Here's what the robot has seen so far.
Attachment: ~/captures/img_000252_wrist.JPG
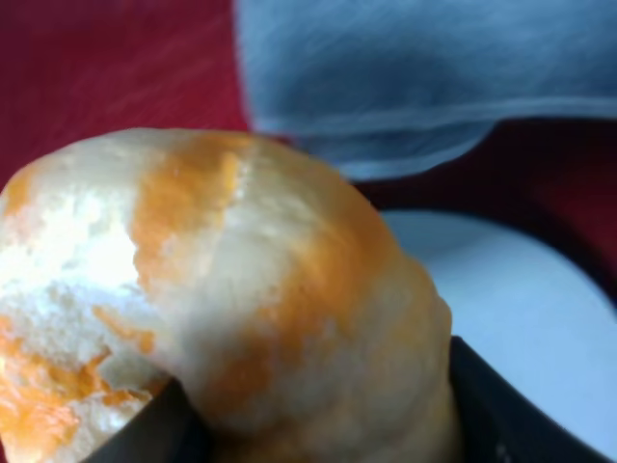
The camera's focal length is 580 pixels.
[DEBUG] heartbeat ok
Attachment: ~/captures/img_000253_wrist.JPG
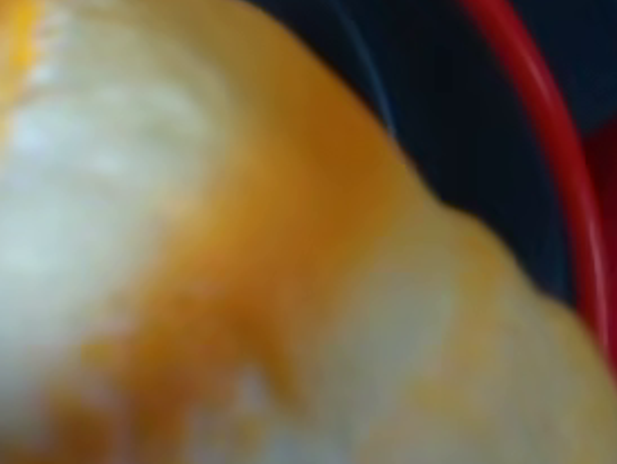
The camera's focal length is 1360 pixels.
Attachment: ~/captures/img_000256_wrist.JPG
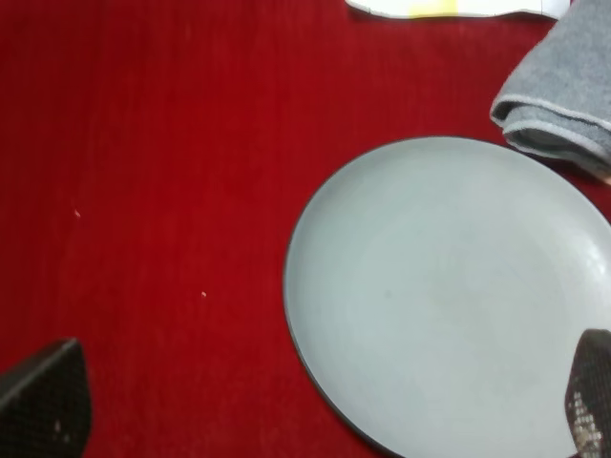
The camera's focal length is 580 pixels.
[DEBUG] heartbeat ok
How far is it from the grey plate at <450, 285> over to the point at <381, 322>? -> Around 5cm, point to point.
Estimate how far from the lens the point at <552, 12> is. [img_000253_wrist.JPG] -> About 16cm.
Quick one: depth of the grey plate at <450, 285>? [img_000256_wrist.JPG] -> It's about 37cm away.
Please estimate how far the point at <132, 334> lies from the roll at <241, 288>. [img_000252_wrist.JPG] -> The distance is about 2cm.
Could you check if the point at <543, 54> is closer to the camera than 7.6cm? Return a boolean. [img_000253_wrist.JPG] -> False
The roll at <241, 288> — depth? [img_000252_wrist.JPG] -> The camera is 8cm from the roll at <241, 288>.
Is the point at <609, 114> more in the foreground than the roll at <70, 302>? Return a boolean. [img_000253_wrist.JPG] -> False
